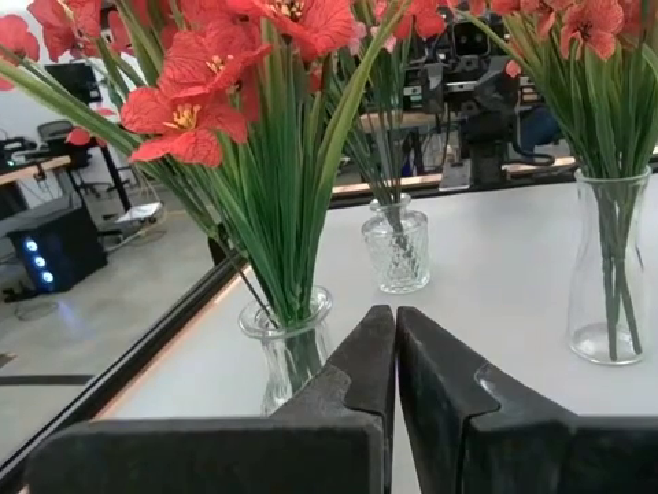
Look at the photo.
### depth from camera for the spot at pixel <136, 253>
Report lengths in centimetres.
368 cm

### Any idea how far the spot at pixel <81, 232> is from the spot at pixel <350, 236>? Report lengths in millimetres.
3280 mm

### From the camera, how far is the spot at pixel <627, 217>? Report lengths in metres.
0.29 m

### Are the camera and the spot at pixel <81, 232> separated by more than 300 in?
No

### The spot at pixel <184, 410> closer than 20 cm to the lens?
No

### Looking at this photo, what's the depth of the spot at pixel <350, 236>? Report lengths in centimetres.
69 cm

